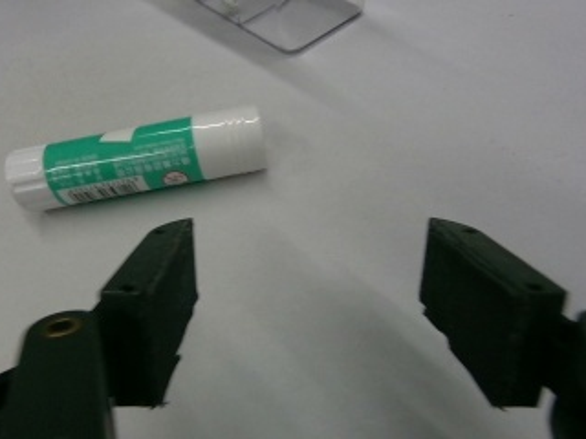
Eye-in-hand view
Prompt: Report the longest visible dimension of the glue stick at 136,160.
Response: 9.8 cm

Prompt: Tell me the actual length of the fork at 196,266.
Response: This photo doesn't show any fork.

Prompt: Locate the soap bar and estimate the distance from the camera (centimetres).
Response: I don't see the soap bar anywhere in the frame.

